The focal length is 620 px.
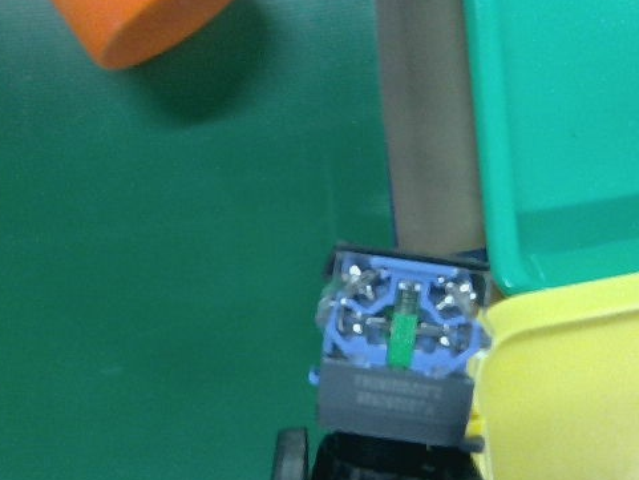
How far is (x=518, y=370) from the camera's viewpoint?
271 millimetres

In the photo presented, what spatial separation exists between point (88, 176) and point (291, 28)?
70 mm

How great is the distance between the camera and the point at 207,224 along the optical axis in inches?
7.06

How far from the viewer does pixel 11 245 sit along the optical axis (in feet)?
0.570

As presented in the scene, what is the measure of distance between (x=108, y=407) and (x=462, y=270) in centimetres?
11.2

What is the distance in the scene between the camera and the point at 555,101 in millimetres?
255

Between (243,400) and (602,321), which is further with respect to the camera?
(602,321)

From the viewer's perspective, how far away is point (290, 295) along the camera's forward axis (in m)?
0.185

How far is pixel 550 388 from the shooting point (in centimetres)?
27.4

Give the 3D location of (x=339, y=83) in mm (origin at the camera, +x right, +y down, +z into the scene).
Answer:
(6, -45, 177)

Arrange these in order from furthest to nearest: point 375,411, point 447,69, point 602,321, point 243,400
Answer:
point 602,321
point 447,69
point 243,400
point 375,411

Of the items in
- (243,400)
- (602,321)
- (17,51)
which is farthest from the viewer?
(602,321)

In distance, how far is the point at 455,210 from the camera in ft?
0.850

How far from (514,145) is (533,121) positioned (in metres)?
0.012

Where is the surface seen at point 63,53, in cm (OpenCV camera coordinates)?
(-7.0, -5.1, 16.9)

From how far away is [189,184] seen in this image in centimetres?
17.7

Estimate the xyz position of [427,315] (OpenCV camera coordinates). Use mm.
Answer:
(24, 17, 139)

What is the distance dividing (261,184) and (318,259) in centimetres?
2.8

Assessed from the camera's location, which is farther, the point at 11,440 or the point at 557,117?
the point at 557,117

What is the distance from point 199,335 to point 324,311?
0.189 ft

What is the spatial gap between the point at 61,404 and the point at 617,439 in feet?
0.782

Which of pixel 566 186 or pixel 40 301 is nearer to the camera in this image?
pixel 40 301

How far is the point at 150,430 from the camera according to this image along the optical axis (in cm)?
18.6
